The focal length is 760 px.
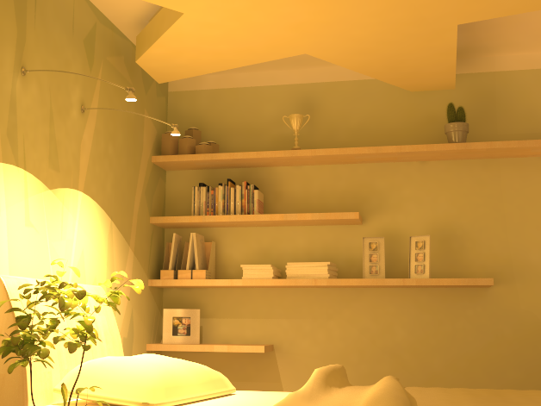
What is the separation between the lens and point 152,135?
16.3ft

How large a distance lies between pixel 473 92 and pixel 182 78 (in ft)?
6.10

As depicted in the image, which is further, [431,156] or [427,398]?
[431,156]

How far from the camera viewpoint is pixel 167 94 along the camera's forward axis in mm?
5300

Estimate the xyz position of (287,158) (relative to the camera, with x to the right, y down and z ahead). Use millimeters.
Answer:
(105, -283, 4823)

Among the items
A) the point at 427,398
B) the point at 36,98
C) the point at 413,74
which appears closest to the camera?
the point at 427,398

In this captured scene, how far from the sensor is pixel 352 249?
16.1 feet

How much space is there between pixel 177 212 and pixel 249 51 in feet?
4.85

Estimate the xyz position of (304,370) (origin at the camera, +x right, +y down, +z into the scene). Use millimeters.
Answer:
(213, 1054, 4855)

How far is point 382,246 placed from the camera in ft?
15.5

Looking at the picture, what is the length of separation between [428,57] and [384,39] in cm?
39

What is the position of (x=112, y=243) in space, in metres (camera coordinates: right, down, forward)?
(-0.89, 0.23, 4.25)

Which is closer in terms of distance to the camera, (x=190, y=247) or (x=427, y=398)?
(x=427, y=398)

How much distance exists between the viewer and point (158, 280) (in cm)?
481

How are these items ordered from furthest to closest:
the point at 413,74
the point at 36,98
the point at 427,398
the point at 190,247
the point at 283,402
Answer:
the point at 190,247
the point at 413,74
the point at 36,98
the point at 427,398
the point at 283,402

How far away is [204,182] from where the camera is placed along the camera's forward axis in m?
5.17

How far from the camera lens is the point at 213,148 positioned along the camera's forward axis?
505 cm

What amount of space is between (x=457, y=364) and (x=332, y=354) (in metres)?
0.75

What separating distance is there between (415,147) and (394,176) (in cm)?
35

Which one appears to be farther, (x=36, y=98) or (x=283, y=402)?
(x=36, y=98)

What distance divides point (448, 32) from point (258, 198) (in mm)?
1610

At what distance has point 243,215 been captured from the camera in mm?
4769

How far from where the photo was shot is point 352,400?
9.75ft
